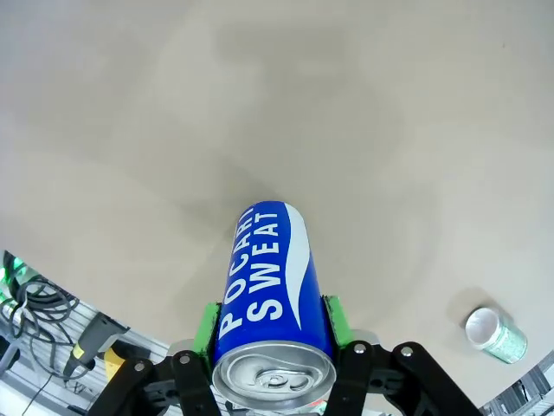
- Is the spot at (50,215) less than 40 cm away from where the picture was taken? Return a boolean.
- true
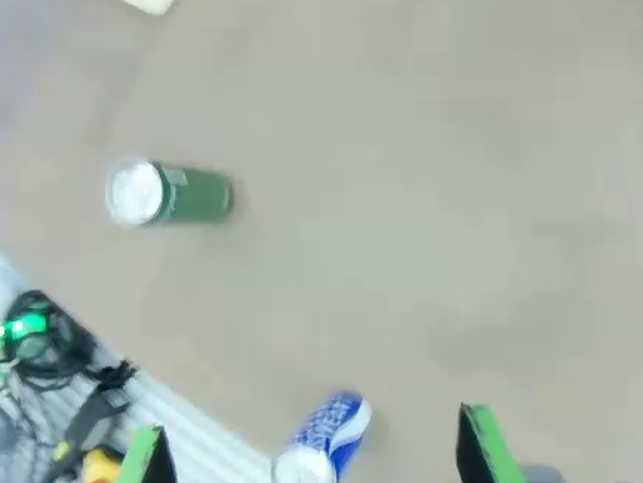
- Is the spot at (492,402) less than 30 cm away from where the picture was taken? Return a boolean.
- false
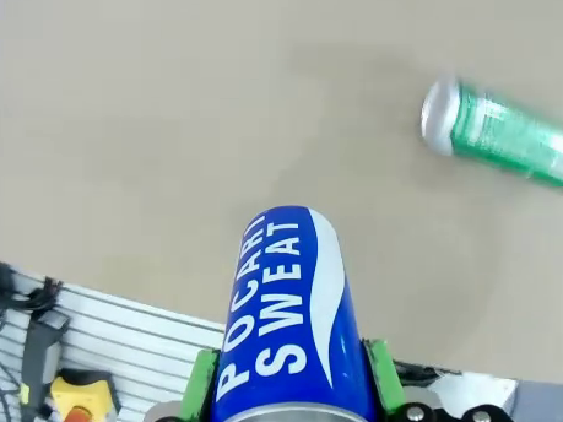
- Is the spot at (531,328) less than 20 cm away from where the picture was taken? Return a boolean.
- false
